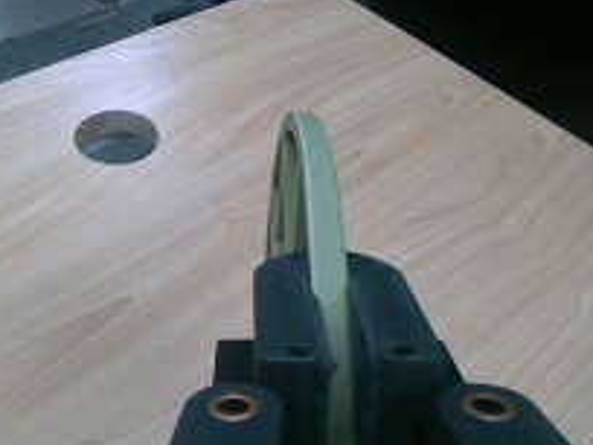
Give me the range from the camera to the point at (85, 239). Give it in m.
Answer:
About 0.320 m
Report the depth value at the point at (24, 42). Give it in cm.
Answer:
About 141.3 cm
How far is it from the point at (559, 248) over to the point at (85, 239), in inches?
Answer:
About 10.3 in
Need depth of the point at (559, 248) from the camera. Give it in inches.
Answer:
About 14.5 in
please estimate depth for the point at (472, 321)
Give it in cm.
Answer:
About 32.2 cm
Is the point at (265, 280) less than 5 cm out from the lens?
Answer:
No
